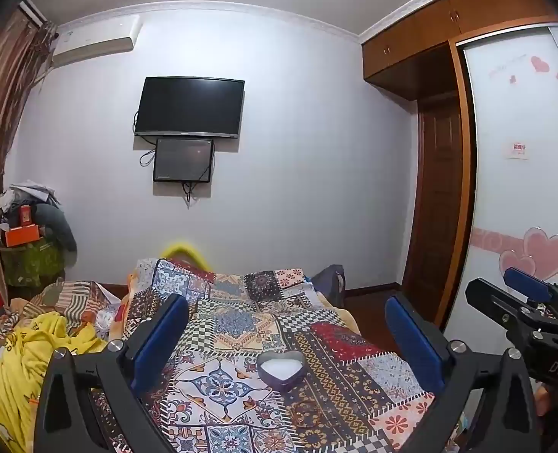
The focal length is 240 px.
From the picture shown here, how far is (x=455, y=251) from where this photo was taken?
1.009 meters

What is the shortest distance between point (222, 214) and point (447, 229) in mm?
1857

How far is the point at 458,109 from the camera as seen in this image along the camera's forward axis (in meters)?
1.416

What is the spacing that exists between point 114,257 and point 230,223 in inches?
36.69

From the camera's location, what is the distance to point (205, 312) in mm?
676

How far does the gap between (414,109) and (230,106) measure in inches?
73.46

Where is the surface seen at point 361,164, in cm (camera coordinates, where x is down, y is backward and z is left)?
(-53.8, -188.7, -70.3)

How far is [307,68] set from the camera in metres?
1.605

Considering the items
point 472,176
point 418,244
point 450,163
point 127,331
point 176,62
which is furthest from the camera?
point 418,244

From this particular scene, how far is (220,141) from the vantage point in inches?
60.28

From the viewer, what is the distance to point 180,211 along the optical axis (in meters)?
1.529

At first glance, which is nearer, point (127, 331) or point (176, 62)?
point (127, 331)

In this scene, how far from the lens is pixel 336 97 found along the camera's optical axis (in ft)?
5.645

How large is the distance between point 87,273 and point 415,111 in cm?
336.2

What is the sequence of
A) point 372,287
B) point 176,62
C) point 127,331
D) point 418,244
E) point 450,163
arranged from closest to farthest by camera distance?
point 127,331 < point 176,62 < point 450,163 < point 418,244 < point 372,287

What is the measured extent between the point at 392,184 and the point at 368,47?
54.19 inches

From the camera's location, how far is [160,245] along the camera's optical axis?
4.974 feet

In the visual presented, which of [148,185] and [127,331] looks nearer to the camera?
[127,331]

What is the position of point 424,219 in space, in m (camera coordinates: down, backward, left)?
(-0.074, -1.921, -1.380)

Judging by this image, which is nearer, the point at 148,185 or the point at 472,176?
the point at 472,176

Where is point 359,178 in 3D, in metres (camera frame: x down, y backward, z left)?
(-0.411, -1.903, -0.691)

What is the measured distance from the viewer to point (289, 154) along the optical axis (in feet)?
5.548

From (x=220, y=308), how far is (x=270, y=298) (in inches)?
10.53
